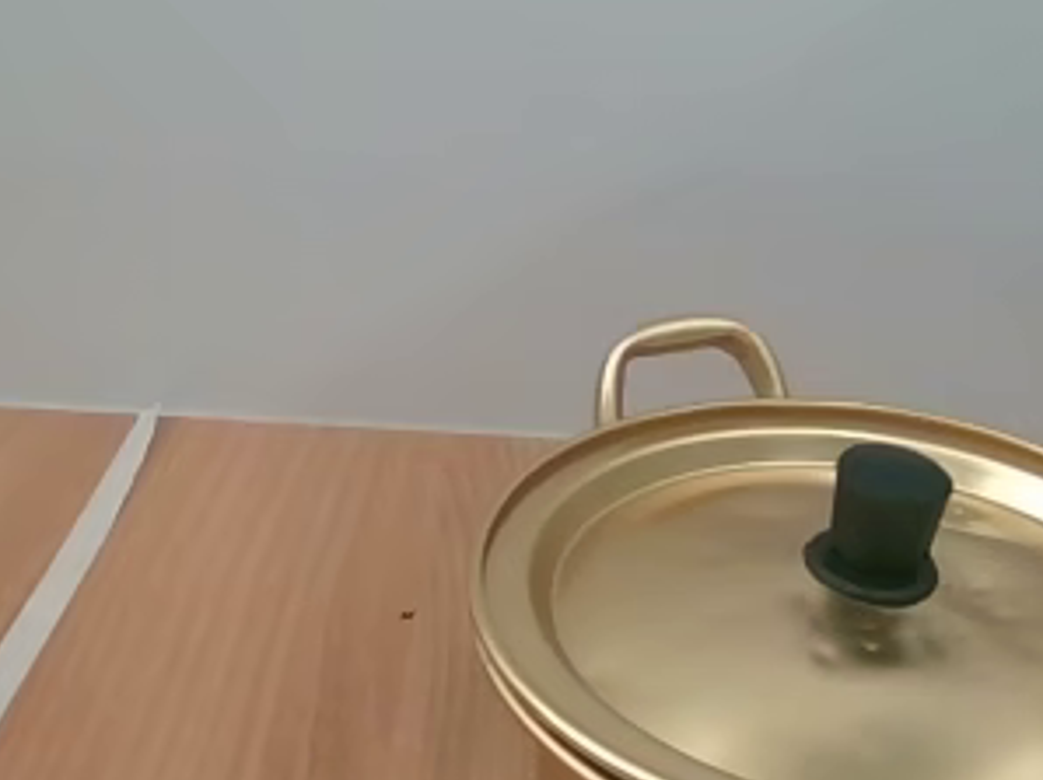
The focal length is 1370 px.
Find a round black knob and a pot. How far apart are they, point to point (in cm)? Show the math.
Round black knob: at (887, 512), depth ≈ 26.8 cm
Pot: at (901, 704), depth ≈ 25.1 cm
Gap in the image plane ≈ 3.6 cm
Depth gap = 26.8 − 25.1 = 1.7 cm
Straight-line distance = √(gap in the image plane² + depth gap²) = √(3.6² + 1.7²) = 4.0 cm
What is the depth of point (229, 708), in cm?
35.7
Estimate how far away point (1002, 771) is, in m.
0.238
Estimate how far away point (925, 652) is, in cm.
26.4
